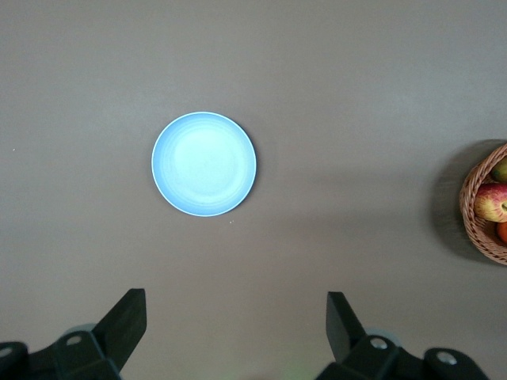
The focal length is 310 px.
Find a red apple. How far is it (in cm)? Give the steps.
Pixel: (489, 206)
Endpoints: (490, 184), (490, 220)
Span in pixels = 220 − 184 = 36 px
Real span ≈ 6.6 cm
Distance = focal length × real span / span in pixels = 310 × 6.6 / 36 = 56.8 cm
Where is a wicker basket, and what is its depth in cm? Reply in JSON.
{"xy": [479, 229], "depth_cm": 59.9}
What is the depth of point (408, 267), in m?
0.637
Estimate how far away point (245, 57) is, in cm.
57.0
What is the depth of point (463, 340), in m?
0.662
